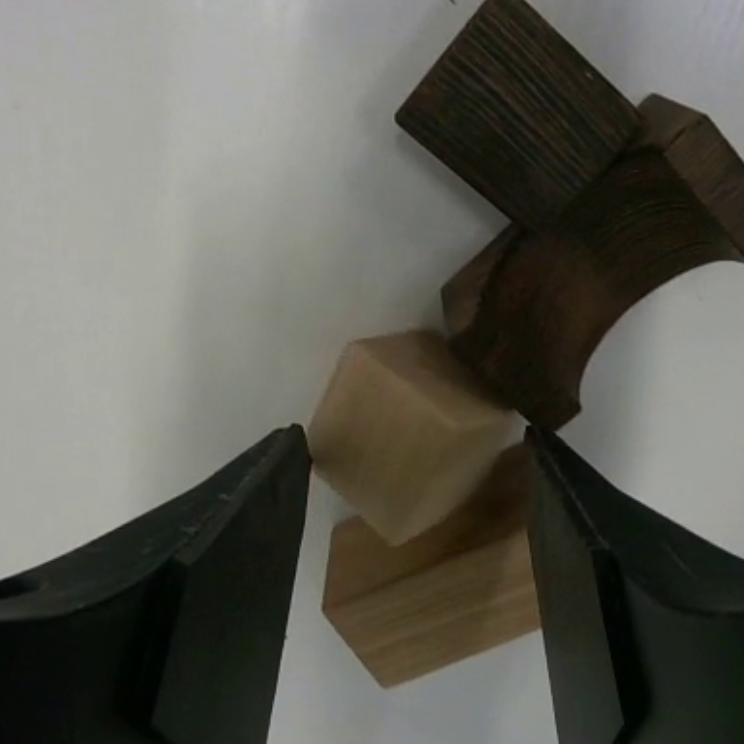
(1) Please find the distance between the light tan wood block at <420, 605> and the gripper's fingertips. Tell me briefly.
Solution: I'd put it at 1.6 inches.
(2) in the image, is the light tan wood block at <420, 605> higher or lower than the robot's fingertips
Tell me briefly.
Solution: In the image, the light tan wood block at <420, 605> appears lower than the robot's fingertips.
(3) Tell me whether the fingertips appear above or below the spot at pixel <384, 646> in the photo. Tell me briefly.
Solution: The fingertips appear above the spot at pixel <384, 646> in the photo.
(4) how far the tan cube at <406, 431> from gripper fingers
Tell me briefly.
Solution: Something like 0.4 inches.
